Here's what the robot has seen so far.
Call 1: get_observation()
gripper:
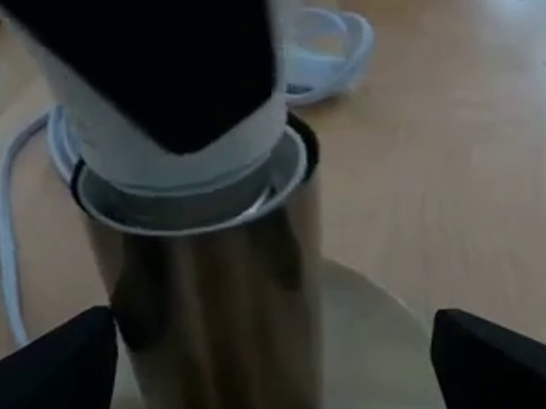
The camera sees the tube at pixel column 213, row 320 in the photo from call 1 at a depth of 9.1 centimetres.
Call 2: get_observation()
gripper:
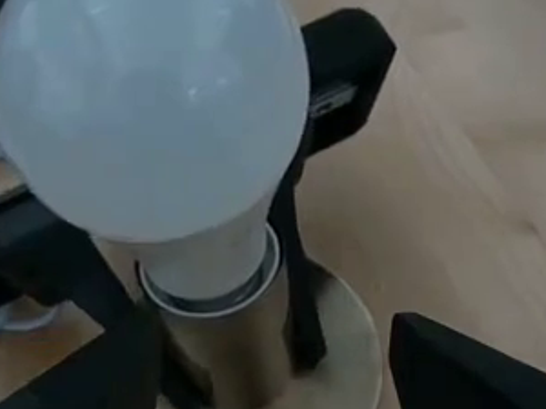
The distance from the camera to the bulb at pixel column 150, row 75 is 9.4 centimetres.
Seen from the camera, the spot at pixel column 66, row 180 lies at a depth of 9.7 centimetres.
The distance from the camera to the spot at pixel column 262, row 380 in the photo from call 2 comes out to 18.0 centimetres.
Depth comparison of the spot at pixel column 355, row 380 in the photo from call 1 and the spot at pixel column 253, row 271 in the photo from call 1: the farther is the spot at pixel column 355, row 380 in the photo from call 1.
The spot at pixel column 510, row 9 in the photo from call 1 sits 35.2 centimetres from the camera.
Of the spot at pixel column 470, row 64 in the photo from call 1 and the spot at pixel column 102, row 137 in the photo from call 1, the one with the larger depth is the spot at pixel column 470, row 64 in the photo from call 1.
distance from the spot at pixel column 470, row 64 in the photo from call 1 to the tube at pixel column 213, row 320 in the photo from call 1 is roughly 24.9 centimetres
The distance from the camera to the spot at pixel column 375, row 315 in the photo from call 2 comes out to 22.9 centimetres.
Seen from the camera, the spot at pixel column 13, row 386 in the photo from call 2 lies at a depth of 22.1 centimetres.
